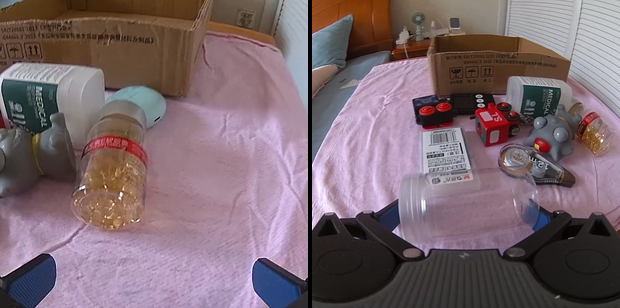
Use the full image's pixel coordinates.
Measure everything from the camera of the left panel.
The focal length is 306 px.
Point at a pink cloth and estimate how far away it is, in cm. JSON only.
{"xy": [227, 169], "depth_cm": 24.4}
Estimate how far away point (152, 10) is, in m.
0.443
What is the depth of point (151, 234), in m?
0.201
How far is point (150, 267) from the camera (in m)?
0.185
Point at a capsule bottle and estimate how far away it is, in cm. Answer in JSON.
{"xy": [112, 177], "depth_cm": 18.0}
